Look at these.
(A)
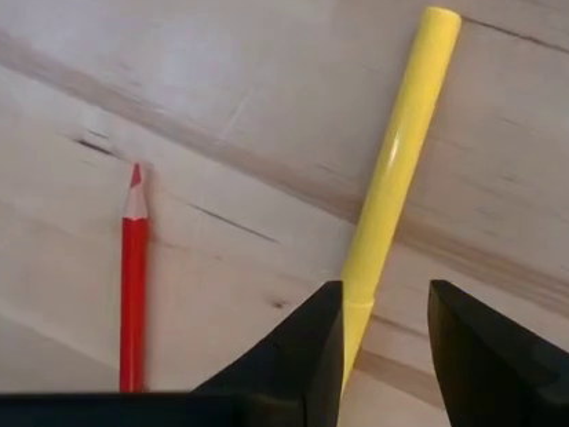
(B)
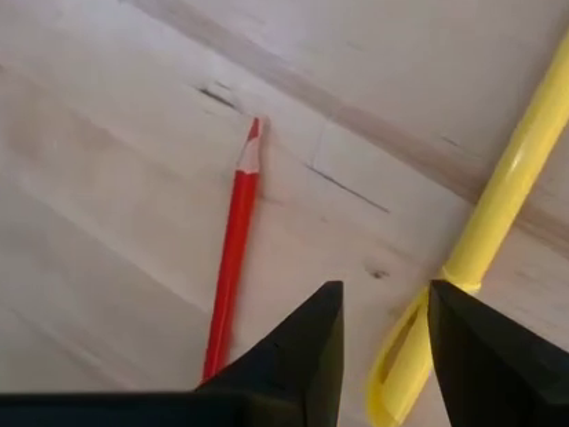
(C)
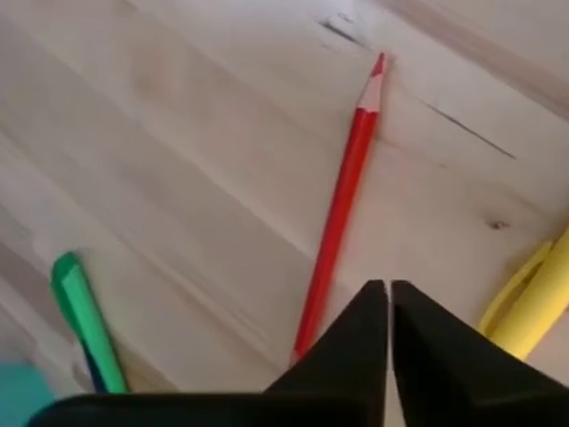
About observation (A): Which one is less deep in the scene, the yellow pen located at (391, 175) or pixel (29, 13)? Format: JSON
{"estimate": "yellow pen located at (391, 175)"}
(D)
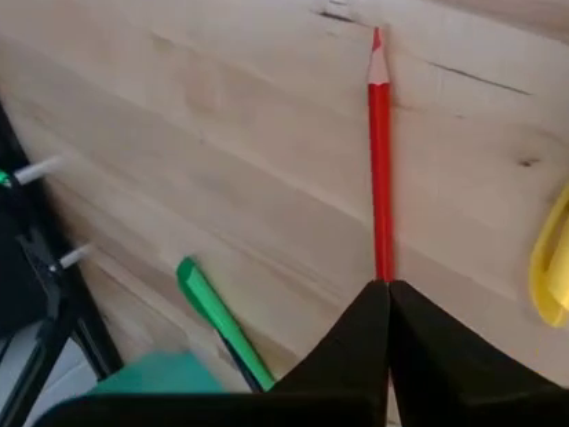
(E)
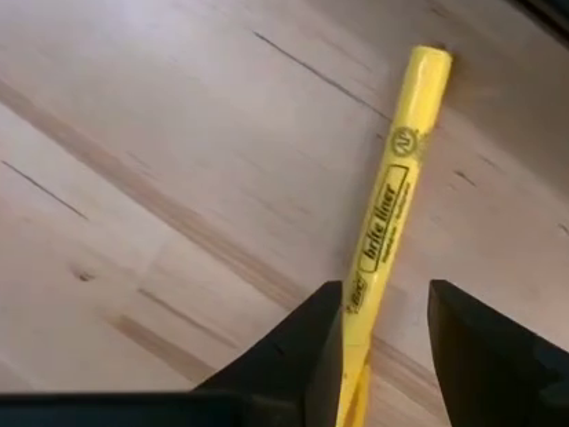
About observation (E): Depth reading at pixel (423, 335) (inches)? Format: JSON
{"estimate_in": 4.8}
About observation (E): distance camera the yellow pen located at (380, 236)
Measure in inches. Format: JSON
{"estimate_in": 4.3}
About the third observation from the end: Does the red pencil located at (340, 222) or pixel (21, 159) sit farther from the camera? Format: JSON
{"estimate": "pixel (21, 159)"}
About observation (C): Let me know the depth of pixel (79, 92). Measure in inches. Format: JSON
{"estimate_in": 8.7}
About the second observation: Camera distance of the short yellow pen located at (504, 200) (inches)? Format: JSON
{"estimate_in": 4.2}
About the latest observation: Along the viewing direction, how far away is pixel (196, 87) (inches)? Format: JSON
{"estimate_in": 4.7}
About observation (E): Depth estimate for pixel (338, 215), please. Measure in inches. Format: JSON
{"estimate_in": 4.7}
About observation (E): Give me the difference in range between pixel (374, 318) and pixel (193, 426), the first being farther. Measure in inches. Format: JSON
{"estimate_in": 3.2}
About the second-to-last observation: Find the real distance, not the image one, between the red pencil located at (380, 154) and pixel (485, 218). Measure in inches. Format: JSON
{"estimate_in": 1.6}
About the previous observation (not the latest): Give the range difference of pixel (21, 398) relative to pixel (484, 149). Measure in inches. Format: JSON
{"estimate_in": 16.3}
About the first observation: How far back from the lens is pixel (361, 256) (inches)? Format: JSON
{"estimate_in": 4.8}
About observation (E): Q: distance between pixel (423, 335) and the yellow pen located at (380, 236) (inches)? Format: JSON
{"estimate_in": 1.4}
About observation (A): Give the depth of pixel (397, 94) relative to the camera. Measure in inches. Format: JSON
{"estimate_in": 4.4}
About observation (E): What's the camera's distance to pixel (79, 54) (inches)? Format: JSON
{"estimate_in": 5.0}
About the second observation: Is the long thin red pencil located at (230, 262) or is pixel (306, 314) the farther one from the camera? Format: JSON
{"estimate": "long thin red pencil located at (230, 262)"}
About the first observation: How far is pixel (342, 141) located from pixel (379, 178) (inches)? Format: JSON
{"estimate_in": 0.6}
